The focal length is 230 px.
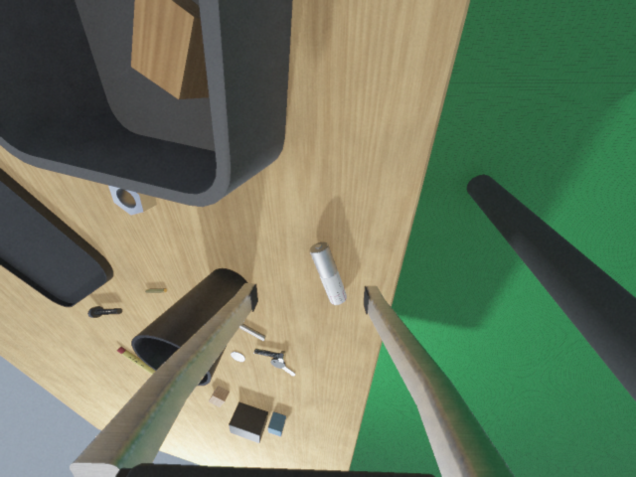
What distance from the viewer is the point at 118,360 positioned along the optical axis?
1.696 ft

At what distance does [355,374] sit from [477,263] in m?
1.018

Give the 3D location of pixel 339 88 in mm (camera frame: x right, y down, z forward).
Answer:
(14, -97, 150)

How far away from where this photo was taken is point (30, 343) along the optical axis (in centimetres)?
59.8

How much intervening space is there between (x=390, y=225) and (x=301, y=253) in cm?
9.0

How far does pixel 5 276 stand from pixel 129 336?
0.783 feet

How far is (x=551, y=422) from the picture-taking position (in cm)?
159.0

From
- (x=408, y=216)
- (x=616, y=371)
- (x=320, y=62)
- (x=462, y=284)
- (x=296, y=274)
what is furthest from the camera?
(x=462, y=284)

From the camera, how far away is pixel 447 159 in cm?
87.5

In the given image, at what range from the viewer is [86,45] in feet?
0.547

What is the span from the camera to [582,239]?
919 mm

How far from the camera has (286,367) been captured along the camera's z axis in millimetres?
360

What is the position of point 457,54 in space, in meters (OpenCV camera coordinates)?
(0.429, -0.567, 0.715)

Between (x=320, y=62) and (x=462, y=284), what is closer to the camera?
(x=320, y=62)

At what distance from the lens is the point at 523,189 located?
2.858 feet

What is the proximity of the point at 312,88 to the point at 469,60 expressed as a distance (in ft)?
2.821

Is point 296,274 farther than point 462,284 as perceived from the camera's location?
No
